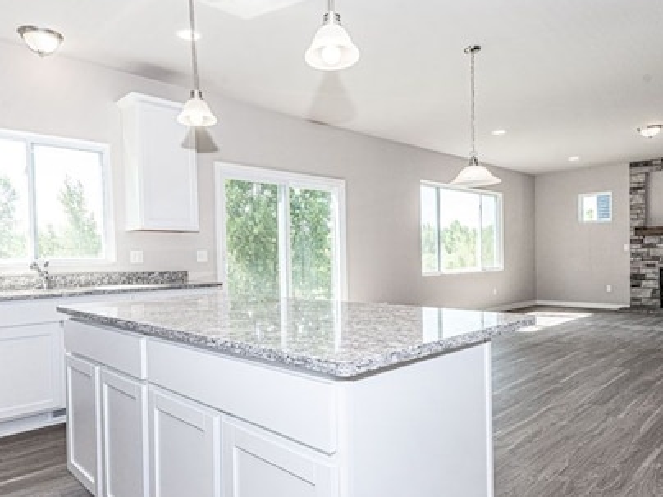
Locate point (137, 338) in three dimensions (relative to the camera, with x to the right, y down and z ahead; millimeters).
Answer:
(-707, 330, 1811)

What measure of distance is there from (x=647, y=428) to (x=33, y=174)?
15.4ft

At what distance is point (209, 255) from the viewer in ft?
16.2

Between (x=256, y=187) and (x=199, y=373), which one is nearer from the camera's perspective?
(x=199, y=373)

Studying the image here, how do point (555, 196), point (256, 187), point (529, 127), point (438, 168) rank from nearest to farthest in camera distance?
1. point (256, 187)
2. point (529, 127)
3. point (438, 168)
4. point (555, 196)

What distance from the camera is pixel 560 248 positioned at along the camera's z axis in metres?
10.2

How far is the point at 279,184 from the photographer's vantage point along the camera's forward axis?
5.70 m

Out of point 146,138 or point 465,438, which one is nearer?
point 465,438

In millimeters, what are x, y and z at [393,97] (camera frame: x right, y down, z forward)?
(635, -1556, 5279)

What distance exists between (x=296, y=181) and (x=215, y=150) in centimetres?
114

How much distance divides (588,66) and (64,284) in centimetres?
477

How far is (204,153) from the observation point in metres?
4.94

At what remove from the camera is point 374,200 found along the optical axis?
6901mm

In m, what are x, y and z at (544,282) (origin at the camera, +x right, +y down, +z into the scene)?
(4.41, 0.73, 10.46)

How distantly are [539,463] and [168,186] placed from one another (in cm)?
349

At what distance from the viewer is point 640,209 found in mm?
9135

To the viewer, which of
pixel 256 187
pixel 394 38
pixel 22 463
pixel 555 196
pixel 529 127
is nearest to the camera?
pixel 22 463

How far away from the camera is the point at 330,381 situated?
43.7 inches

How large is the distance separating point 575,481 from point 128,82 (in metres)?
4.43

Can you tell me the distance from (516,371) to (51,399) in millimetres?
3809

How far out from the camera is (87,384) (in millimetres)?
2182

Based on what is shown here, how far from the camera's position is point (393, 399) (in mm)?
1207

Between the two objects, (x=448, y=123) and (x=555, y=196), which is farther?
(x=555, y=196)
